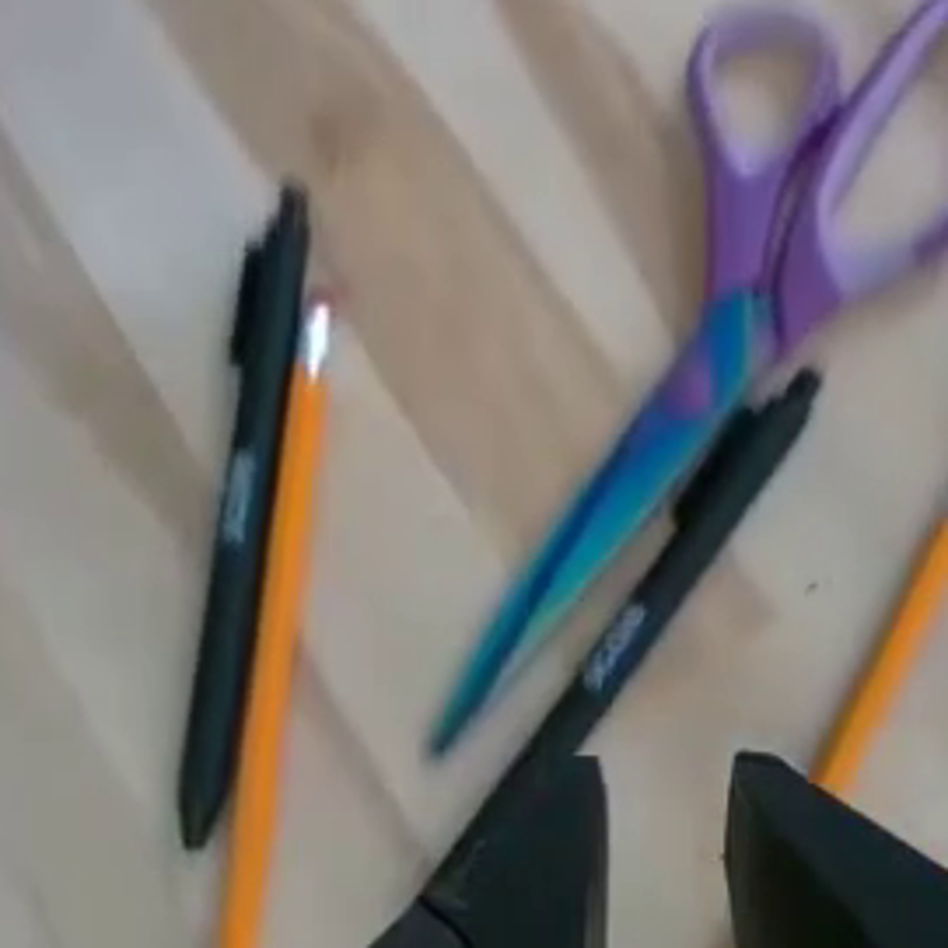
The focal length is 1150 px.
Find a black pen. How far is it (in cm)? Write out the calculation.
Location: (271, 302)
Opposite edges: (190, 848), (286, 187)
Size in the image = √((286 − 190)² + (848 − 187)²) = 668 px
Real size ≈ 14.6 cm
Distance = focal length × real size ÷ size in the image = 1150 × 14.6 ÷ 668 = 25.1 cm
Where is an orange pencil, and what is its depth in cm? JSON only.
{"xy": [858, 722], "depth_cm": 22.9}
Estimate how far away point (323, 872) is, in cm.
23.0
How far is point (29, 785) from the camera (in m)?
0.235
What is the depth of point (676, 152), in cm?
25.7
